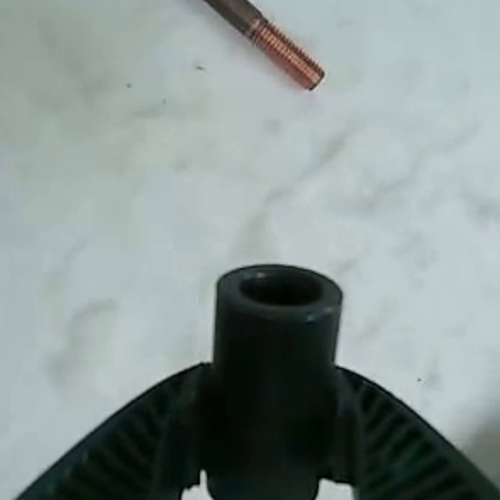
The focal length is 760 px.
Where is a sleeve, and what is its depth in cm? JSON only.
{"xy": [278, 316], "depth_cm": 11.7}
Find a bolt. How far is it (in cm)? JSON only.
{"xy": [227, 0], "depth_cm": 26.1}
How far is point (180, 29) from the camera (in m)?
0.27
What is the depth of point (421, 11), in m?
0.29
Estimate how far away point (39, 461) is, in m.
0.24
